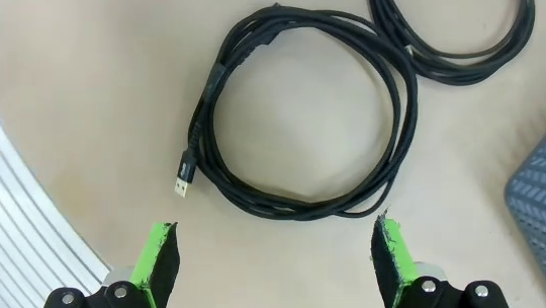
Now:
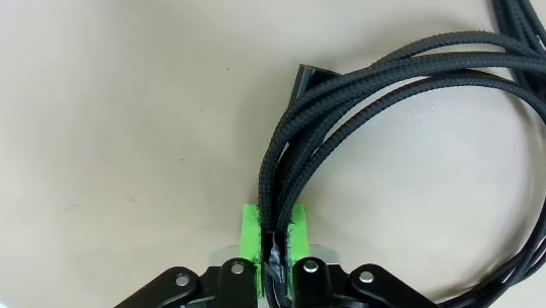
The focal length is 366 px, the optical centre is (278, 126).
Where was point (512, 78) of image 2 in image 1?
[375, 32]
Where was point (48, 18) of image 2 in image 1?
out of view
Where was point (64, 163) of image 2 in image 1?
[114, 21]
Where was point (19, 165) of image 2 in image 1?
[84, 18]
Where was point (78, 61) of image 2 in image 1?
out of view
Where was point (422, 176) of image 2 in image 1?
[312, 76]
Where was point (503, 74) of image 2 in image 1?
[369, 29]
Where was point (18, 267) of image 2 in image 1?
[39, 91]
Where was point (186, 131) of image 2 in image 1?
[191, 17]
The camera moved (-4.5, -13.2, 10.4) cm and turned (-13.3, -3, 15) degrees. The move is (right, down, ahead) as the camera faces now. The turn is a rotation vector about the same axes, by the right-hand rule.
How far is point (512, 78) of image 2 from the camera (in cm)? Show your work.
Same point in image 1: (375, 32)
Lens distortion: too large to triangulate
Depth: about 14.1 cm
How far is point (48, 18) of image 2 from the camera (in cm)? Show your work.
Same point in image 1: out of view, so can't triangulate
Depth: about 13.7 cm
